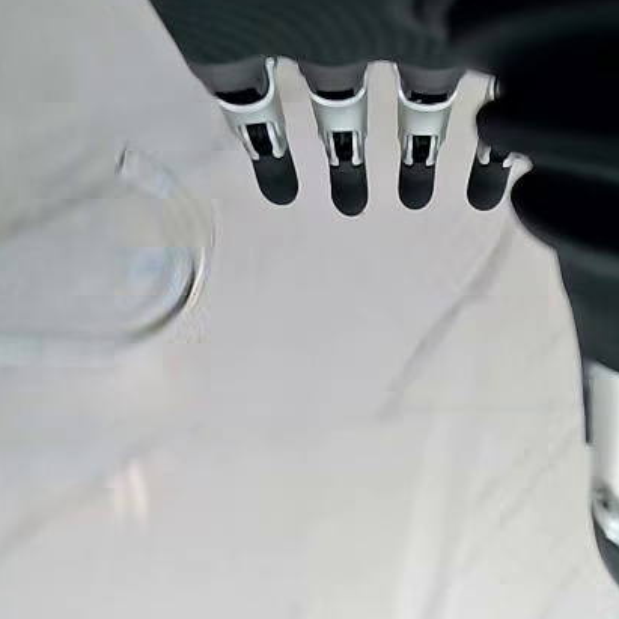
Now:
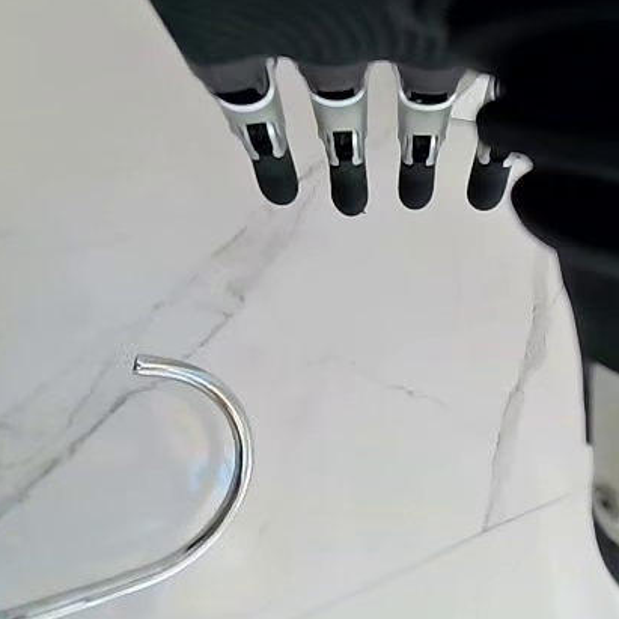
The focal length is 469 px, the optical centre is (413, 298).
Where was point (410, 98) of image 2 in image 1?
on the gripper
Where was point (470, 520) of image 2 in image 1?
[389, 397]
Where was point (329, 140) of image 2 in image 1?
on the gripper
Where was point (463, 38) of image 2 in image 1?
on the gripper
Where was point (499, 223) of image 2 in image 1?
hidden
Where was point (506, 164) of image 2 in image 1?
on the gripper
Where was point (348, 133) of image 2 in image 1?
on the gripper
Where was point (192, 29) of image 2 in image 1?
on the gripper
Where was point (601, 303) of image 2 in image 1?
on the gripper
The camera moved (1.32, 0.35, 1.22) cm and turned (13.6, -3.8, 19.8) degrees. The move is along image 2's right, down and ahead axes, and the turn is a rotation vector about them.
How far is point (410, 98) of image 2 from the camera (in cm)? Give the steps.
In image 1: it moves with the camera, so can't triangulate
Estimated depth ≈ 12.8 cm
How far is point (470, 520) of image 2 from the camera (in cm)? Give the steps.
In image 1: (389, 397)
Lens distortion: small
With the camera's turn undone = (389, 397) rotated by (-13.6, 3.8, -19.8) degrees = (477, 517)
Parallax in x = 477 − 470 = 7 px, too small to triangulate
Estimated depth ≈ 70.1 cm
